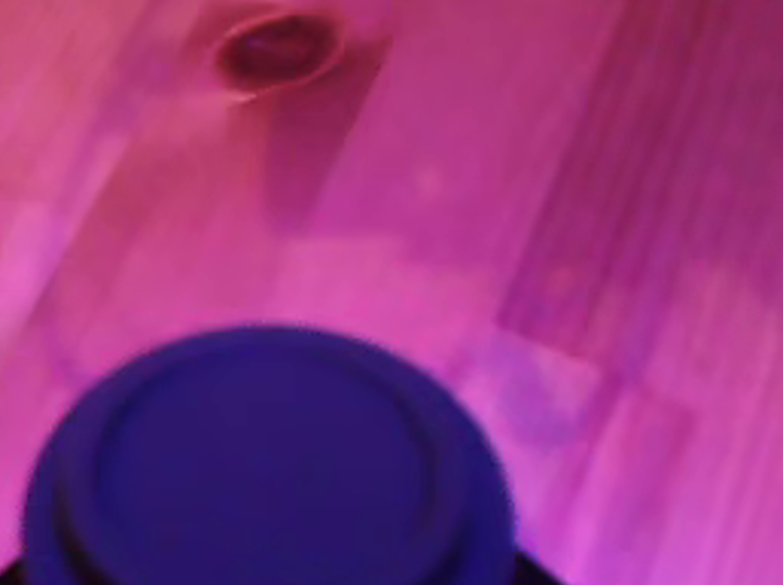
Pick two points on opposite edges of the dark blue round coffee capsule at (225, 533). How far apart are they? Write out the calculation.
Physical size ≈ 3.1 cm
Edge pixels: (25, 533), (510, 533)
Size in the image = 510 - 25 = 485 px
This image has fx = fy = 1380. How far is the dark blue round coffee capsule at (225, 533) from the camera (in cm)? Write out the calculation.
Distance from the camera = focal length × physical size / size in the image = 1380 × 3.1 / 485 = 8.8 cm
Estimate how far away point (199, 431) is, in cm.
8.9
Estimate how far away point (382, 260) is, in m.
0.30
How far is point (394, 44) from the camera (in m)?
0.32
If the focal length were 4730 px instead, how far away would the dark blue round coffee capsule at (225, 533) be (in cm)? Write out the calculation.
Distance from the camera = focal length × physical size / size in the image = 4730 × 3.1 / 485 = 30.2 cm
